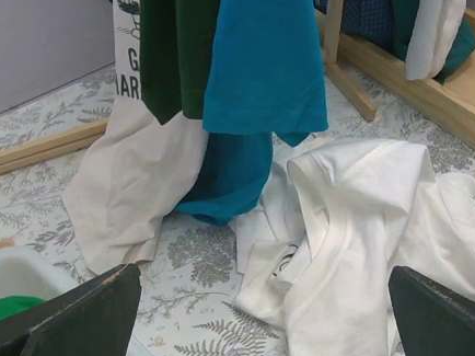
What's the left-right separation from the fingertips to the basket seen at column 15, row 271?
244 mm to the left
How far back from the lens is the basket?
Around 412 mm
